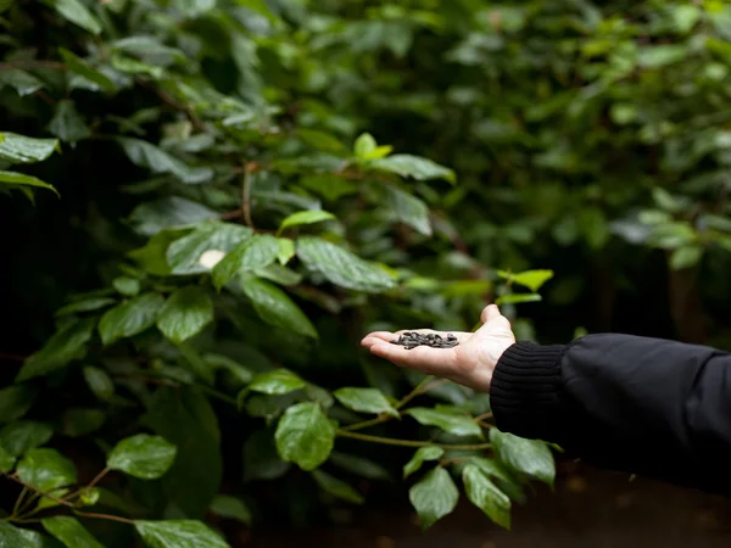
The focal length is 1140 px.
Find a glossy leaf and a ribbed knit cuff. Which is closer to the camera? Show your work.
Glossy leaf: at (342, 266), depth: about 125.8 cm
Ribbed knit cuff: at (529, 391), depth: about 104.0 cm
Compare the depths: 104.0 < 125.8
Closer to the camera: ribbed knit cuff
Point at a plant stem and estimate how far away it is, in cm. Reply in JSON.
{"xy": [412, 442], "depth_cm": 128.6}
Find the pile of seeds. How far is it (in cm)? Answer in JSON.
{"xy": [425, 340], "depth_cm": 116.6}
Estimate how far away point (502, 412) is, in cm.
105.1
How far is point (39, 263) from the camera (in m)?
1.481
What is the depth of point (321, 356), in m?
1.672
